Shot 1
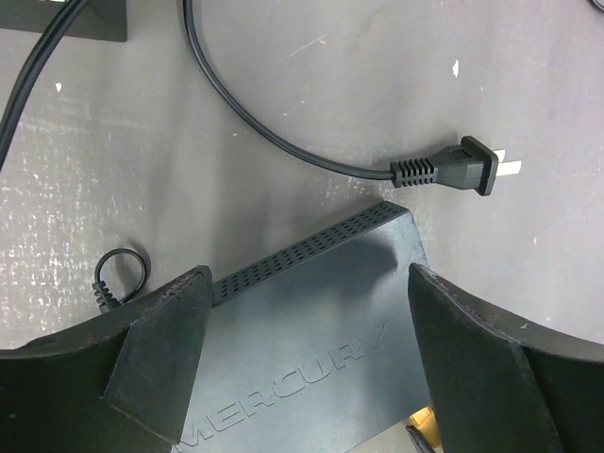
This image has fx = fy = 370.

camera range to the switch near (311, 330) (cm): 15.6
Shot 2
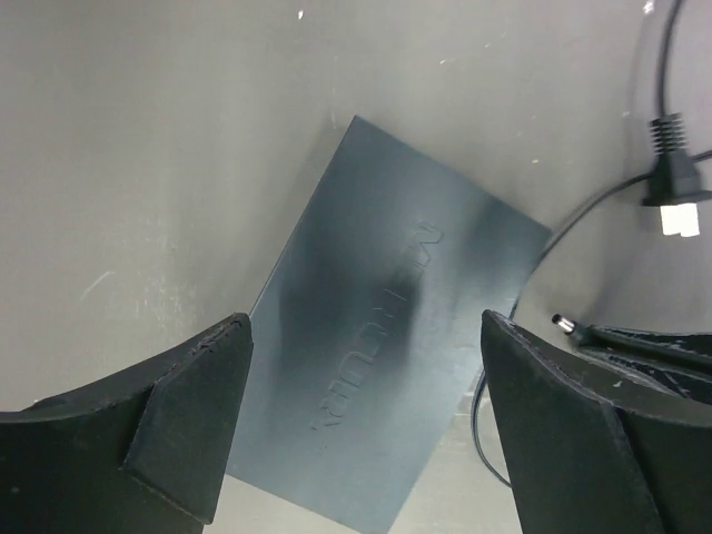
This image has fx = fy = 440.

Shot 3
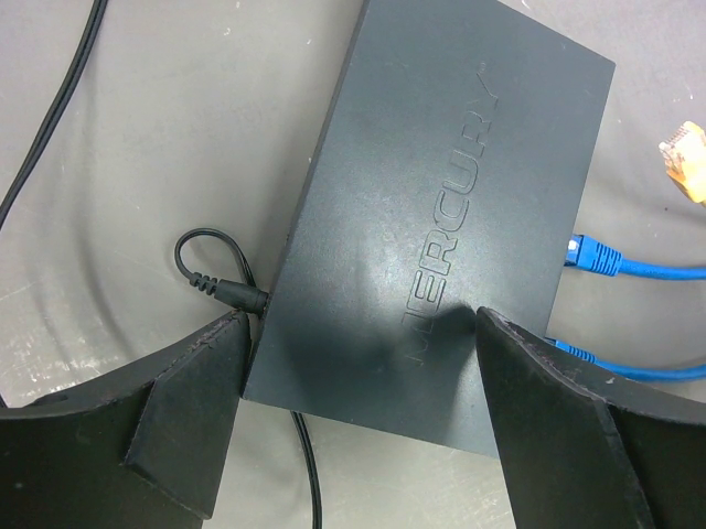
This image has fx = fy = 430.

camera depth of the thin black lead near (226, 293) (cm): 14.7
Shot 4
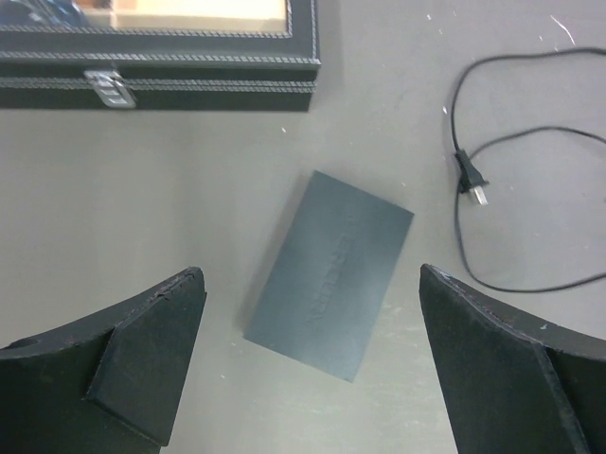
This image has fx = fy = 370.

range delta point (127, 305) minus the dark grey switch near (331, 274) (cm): -21.5
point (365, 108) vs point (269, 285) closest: point (269, 285)
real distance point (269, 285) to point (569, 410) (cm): 26.1
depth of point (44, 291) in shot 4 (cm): 31.4
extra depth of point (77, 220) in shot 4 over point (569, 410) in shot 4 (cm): 26.4
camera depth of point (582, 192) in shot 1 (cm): 20.3
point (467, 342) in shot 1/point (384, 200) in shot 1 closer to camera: point (467, 342) in shot 1
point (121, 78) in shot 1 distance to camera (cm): 14.1
